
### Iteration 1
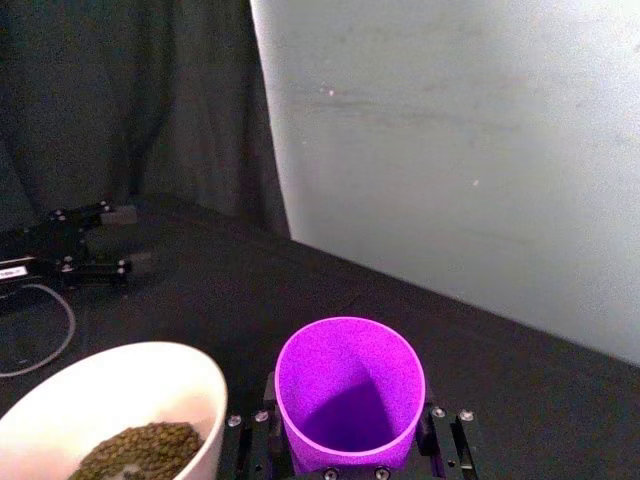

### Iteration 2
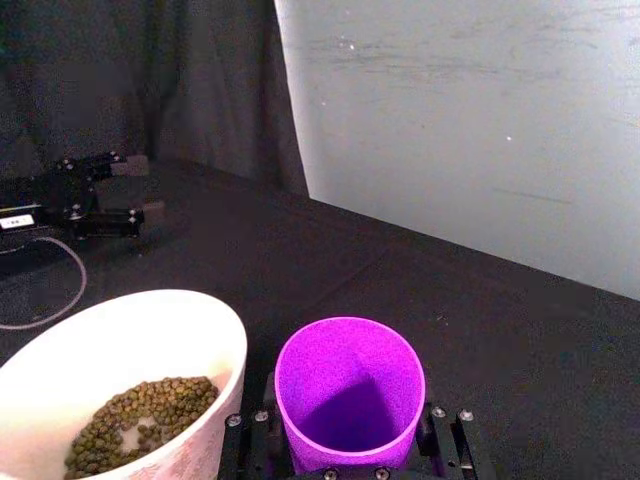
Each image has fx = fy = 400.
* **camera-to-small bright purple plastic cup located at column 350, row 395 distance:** 167 mm
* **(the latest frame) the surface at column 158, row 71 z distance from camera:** 787 mm
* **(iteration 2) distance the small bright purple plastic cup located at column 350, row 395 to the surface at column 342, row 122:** 763 mm
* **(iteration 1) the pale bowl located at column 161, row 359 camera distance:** 289 mm
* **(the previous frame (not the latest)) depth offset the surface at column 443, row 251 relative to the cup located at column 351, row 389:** 608 mm
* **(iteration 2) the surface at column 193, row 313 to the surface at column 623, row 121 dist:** 596 mm
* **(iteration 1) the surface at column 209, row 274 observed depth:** 530 mm
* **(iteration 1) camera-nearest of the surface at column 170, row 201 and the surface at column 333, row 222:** the surface at column 170, row 201
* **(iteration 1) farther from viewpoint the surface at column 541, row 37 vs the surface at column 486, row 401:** the surface at column 541, row 37
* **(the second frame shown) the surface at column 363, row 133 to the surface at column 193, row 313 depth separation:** 565 mm
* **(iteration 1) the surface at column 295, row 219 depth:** 1045 mm
